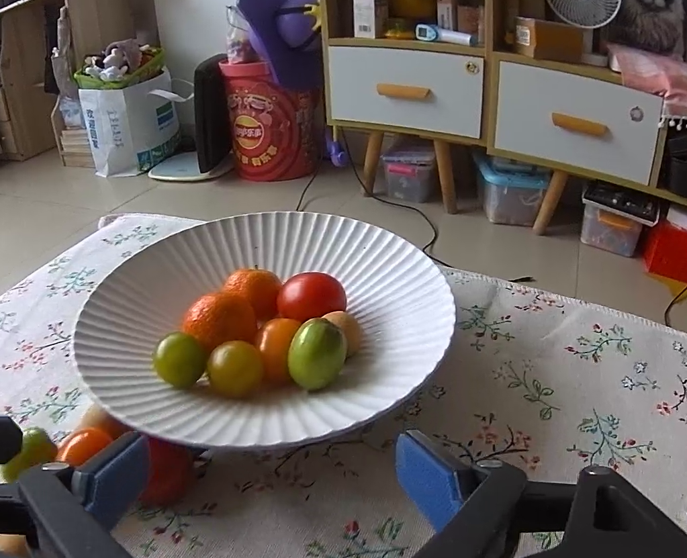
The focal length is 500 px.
[INFO] distance the point at <577, 125> to the point at <360, 173> (millimeters): 580
[INFO] line length the point at <519, 146> to the point at <241, 99> (millimeters): 723
[INFO] sensor-to-point at <585, 30> distance (millimeters): 902
[INFO] sensor-to-point at <360, 173> distance (millimeters): 1295
[INFO] depth reading for the point at <519, 146> (millimeters): 1014
[INFO] the point at <301, 429> range from camera (millimeters): 196
[INFO] camera range to the point at <577, 125> (millimeters): 923
